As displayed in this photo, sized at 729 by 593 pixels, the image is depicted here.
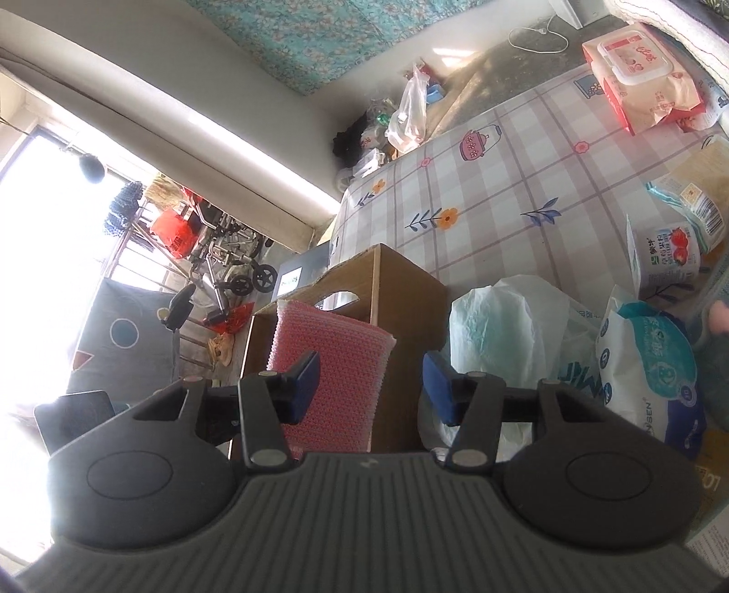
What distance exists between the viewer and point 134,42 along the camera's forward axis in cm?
105.7

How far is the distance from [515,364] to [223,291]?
6.105 ft

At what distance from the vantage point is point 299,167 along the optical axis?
1641 millimetres

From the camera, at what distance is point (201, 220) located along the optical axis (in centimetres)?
196.2

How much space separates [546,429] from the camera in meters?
0.062

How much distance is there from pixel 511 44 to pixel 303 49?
3.547 feet

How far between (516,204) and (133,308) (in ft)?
8.210

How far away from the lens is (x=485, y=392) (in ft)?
0.267

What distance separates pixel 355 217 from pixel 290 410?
0.616 metres

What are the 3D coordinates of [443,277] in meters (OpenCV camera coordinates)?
(0.096, 0.002, 0.435)

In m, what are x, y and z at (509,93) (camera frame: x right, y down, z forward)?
(0.593, -0.770, 1.202)

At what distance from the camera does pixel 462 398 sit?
0.088 m

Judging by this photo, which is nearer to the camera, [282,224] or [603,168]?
[603,168]

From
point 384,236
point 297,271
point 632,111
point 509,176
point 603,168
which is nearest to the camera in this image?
point 632,111

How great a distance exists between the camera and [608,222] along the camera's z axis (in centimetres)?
28.2

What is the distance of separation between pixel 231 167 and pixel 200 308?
3.847 ft

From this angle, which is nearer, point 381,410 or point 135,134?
point 381,410

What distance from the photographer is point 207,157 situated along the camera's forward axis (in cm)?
152.6

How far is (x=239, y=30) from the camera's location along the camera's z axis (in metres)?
1.387

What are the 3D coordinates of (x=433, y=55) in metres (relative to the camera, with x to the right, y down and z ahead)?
(0.346, -1.169, 1.513)

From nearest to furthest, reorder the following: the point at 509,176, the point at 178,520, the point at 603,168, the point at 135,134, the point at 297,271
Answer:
1. the point at 178,520
2. the point at 603,168
3. the point at 509,176
4. the point at 297,271
5. the point at 135,134

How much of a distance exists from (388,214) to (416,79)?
1.214 m

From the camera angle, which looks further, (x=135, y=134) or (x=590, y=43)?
(x=135, y=134)
